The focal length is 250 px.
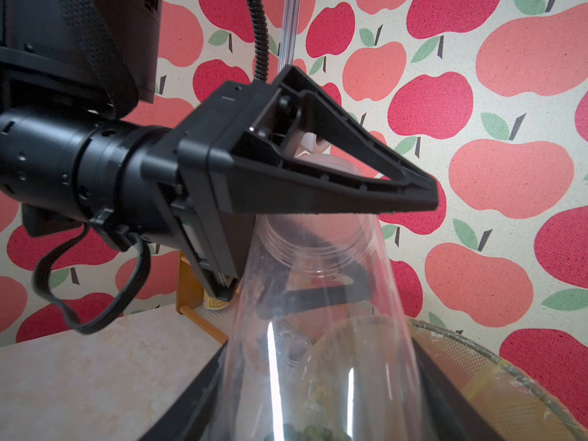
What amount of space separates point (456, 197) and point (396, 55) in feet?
1.203

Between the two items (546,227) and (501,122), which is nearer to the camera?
(546,227)

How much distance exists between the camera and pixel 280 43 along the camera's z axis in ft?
2.733

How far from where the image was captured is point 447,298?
0.511 metres

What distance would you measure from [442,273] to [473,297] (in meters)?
0.069

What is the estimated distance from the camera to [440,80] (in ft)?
1.685

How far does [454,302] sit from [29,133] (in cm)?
62.9

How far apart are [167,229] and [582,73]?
2.046 feet

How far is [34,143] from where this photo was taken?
11.4cm

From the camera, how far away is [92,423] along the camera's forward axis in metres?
0.455

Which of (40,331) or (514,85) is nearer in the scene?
(514,85)

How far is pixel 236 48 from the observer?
0.749 meters

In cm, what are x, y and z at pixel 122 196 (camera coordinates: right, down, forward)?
(-7.3, -1.0, 11.3)

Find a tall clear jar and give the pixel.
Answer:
(325, 305)

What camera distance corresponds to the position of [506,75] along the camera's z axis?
426 millimetres

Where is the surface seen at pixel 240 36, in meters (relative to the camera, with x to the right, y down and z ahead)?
(-0.158, -0.518, 0.747)

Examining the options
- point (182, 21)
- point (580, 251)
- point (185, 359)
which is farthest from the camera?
point (182, 21)

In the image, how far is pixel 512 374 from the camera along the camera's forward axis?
25.9cm
